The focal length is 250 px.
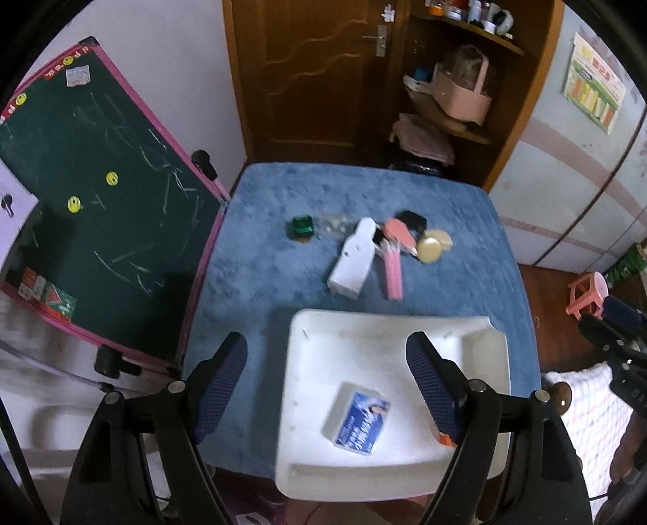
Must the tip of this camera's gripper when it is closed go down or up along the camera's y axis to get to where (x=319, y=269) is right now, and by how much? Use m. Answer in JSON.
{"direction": "up", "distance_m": 0.037}

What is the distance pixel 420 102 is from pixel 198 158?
855mm

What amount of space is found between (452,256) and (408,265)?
4.12 inches

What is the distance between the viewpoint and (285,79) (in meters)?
1.035

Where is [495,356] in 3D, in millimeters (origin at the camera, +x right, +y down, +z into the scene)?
(259, 130, 295)

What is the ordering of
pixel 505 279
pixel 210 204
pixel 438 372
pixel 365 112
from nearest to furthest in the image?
pixel 438 372 < pixel 505 279 < pixel 210 204 < pixel 365 112

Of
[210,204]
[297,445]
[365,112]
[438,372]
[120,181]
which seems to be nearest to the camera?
[438,372]

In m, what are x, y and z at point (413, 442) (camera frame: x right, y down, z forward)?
(0.133, 0.258, 0.289)

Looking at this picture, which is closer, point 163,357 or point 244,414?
point 244,414

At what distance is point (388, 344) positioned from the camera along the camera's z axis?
0.368 meters

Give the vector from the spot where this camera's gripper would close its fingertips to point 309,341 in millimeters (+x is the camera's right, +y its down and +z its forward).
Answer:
(-23, 73, 238)

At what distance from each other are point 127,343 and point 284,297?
33.6 cm

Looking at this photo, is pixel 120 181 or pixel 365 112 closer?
pixel 120 181

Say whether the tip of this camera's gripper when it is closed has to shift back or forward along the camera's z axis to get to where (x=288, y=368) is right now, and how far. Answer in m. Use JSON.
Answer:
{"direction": "forward", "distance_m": 0.138}

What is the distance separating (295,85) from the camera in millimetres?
1070

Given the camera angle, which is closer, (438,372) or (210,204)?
(438,372)

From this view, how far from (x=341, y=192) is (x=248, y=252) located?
24.2cm

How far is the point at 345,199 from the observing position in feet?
1.704

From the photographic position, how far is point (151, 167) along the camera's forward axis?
424mm

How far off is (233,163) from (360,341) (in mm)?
1359

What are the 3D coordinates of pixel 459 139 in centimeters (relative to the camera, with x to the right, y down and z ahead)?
(63.3, -61.4, 92.1)

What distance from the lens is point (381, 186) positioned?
0.544m

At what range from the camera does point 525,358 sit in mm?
342

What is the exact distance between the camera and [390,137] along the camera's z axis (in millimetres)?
1277

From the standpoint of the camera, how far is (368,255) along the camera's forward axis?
42.1cm

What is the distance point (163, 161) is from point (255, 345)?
0.472 metres

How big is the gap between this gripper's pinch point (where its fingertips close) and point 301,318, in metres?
0.180
